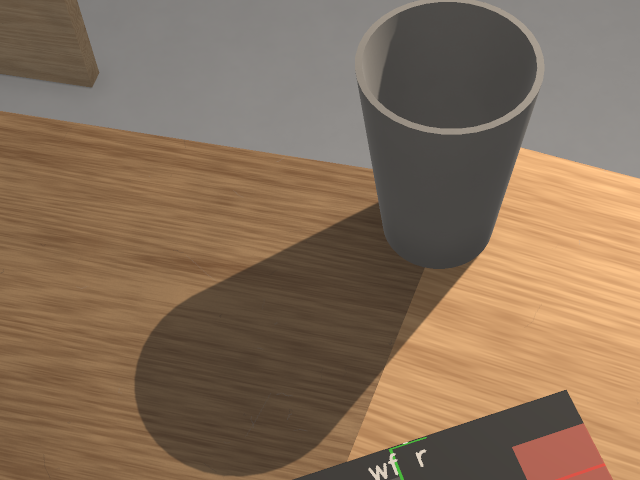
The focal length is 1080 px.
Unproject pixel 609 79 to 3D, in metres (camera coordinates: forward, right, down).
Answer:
(1.718, 0.459, -0.254)

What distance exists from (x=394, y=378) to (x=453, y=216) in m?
0.079

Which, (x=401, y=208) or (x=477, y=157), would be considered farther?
(x=401, y=208)

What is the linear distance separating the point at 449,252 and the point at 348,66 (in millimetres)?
1280

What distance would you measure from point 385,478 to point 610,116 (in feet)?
4.428

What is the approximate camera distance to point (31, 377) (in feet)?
1.656

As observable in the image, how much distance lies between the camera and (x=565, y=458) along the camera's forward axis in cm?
42.6

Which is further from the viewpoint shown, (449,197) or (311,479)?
(449,197)

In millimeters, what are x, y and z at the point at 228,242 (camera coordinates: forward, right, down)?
(543, -46, 1)

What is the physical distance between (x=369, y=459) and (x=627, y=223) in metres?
0.196

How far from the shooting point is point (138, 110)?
172.8 centimetres

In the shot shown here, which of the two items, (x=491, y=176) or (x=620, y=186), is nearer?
(x=491, y=176)

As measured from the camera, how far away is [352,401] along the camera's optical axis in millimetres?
490

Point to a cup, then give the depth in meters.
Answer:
(445, 89), 0.508 meters

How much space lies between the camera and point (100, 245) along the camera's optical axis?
54.6cm

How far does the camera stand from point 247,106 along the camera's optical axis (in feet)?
5.648

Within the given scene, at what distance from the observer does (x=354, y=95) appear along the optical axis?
1.724 m

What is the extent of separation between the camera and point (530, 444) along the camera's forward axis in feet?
1.411
